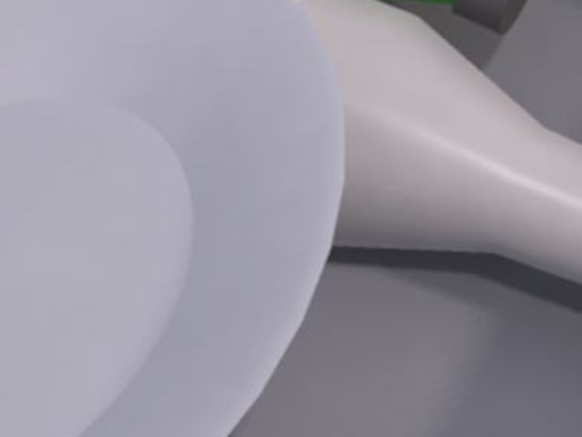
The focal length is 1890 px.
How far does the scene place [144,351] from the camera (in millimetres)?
381

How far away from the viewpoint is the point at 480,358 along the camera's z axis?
0.46 meters

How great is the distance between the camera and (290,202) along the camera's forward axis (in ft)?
1.23

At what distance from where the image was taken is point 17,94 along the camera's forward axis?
442 millimetres

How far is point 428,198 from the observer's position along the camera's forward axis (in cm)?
43.4
